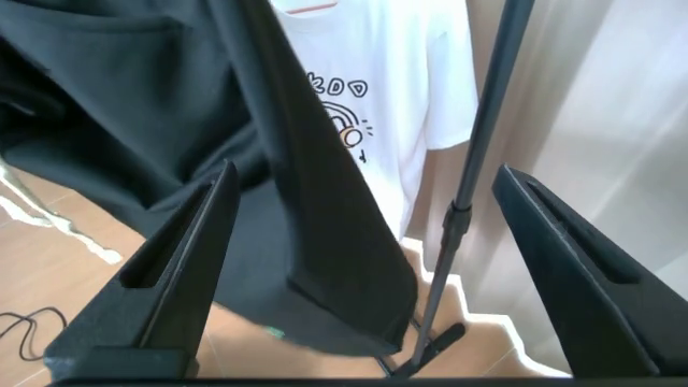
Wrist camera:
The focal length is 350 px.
In this image, the depth of the spot at column 536, row 364 is roughly 99 cm.
Seen from the camera, the spot at column 653, row 41 lies at a depth of 41 cm.
The distance between the lens and the spot at column 166, row 283 is 10 cm.
